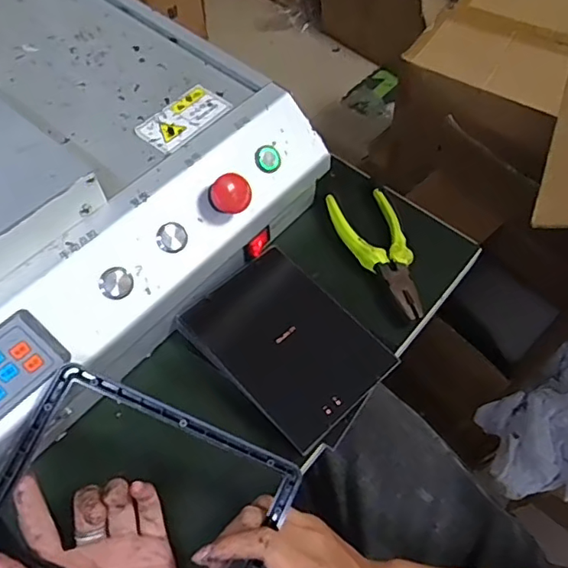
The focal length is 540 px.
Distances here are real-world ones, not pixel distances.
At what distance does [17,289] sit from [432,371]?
58.4cm

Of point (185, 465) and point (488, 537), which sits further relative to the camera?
point (488, 537)

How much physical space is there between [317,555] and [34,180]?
297mm

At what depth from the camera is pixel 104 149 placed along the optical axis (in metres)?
0.409

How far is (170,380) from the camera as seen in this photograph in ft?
1.459

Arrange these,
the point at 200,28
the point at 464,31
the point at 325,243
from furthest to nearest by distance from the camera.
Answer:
1. the point at 200,28
2. the point at 464,31
3. the point at 325,243

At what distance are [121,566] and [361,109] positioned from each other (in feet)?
5.161

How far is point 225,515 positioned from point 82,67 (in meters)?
0.367

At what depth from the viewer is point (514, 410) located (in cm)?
62.2

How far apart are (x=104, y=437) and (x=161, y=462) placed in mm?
47

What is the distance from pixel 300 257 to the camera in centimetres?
52.7

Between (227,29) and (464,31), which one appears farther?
(227,29)

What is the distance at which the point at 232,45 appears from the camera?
2.035 meters

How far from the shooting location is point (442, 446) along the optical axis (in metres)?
0.546

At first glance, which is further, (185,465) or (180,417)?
(185,465)

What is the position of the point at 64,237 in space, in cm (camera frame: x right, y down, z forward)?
(-14.2, -3.1, 36.5)

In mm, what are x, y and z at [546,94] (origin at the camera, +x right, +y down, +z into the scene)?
(414, -300, 819)

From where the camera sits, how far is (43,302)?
13.88 inches

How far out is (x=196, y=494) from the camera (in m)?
0.397

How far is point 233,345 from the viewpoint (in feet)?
1.685

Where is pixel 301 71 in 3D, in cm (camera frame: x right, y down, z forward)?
(6.6, -77.7, 196.5)

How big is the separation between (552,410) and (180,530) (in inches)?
16.65

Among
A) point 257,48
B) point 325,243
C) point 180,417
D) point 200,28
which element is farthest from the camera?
point 257,48
